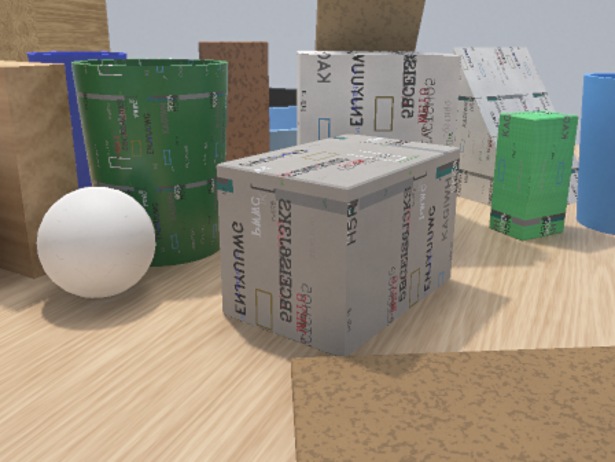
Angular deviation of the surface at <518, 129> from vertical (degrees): 0
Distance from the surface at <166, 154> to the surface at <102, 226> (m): 0.06
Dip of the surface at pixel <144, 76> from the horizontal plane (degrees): 87
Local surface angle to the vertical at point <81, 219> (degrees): 42
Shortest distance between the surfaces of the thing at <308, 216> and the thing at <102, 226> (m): 0.04
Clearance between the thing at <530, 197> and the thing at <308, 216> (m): 0.09
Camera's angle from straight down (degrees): 71
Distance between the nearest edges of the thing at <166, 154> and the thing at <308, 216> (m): 0.06
